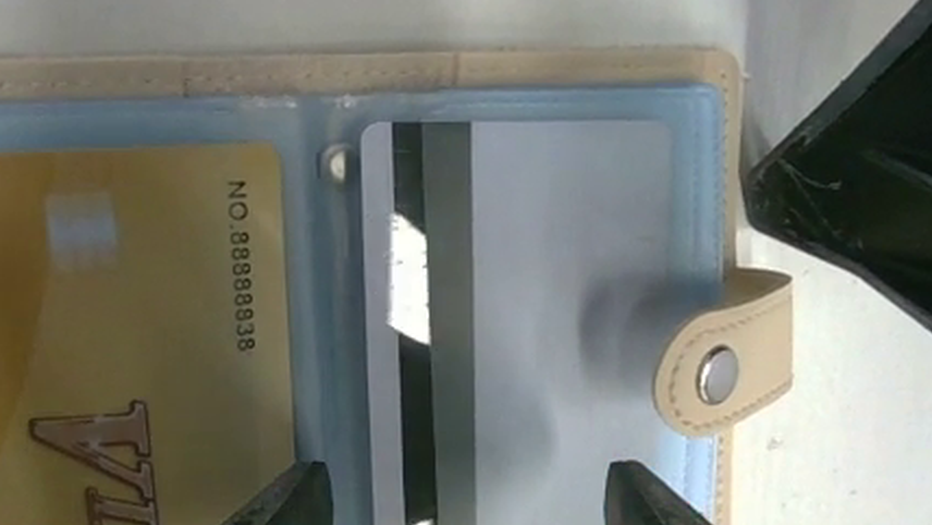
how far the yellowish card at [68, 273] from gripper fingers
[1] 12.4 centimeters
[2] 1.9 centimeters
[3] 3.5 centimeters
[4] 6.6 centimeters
[4]

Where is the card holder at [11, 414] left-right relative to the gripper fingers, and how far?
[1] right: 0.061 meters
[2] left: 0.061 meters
[2]

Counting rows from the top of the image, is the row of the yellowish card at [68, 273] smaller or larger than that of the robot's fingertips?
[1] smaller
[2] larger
[1]

